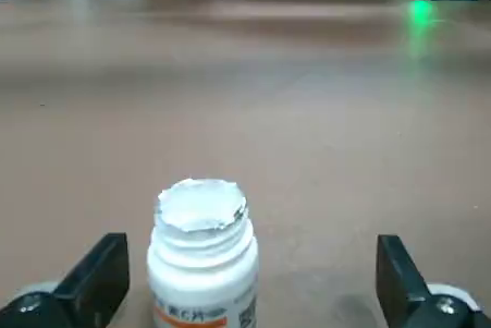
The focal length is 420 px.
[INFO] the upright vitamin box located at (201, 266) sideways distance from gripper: Left: 1.2 centimetres.
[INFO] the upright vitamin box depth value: 11.7 centimetres.
